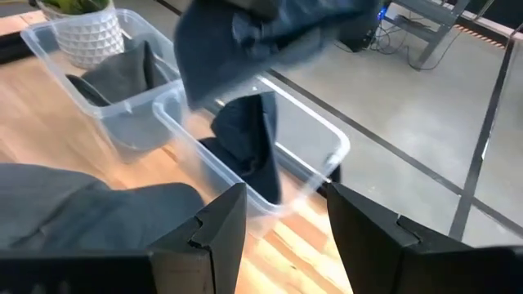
Fingertips to the bin near (270,163), what's the distance?
Looks like 347 mm.
